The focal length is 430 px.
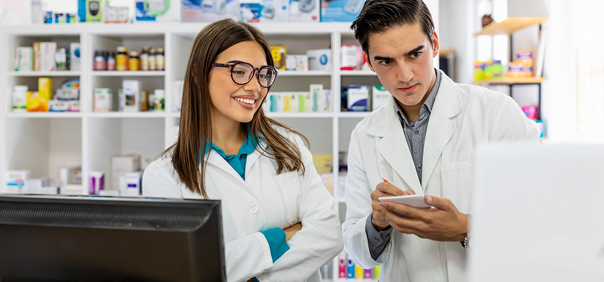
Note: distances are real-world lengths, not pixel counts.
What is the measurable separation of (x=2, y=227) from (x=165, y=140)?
2590 millimetres

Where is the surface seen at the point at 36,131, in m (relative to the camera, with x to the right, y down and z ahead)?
(-2.26, -0.08, 3.68)

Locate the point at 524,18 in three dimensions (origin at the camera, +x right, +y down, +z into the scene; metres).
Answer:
(2.15, -1.19, 4.18)

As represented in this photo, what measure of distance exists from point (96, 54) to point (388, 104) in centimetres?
266

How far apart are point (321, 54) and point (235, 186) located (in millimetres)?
2067

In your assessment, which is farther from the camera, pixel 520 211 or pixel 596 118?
pixel 596 118

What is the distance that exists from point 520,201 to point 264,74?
43.3 inches

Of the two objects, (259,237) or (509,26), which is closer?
(259,237)

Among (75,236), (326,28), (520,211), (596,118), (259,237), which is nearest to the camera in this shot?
(520,211)

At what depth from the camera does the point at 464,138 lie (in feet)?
4.73

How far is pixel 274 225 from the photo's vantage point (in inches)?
57.4

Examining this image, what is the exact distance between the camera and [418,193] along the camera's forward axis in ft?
4.63

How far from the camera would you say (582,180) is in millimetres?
528

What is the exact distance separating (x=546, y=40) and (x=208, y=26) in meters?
3.94

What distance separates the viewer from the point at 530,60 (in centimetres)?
434

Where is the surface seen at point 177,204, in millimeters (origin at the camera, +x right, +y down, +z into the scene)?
(-228, 117, 794)

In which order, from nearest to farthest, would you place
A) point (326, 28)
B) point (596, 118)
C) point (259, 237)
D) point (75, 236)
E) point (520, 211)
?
point (520, 211) < point (75, 236) < point (259, 237) < point (326, 28) < point (596, 118)

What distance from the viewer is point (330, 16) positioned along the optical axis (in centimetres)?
326

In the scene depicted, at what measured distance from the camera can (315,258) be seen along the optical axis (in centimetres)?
141

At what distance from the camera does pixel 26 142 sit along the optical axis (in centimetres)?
359

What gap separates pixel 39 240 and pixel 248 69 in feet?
2.70

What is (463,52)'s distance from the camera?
19.5 feet

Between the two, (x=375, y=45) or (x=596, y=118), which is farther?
(x=596, y=118)
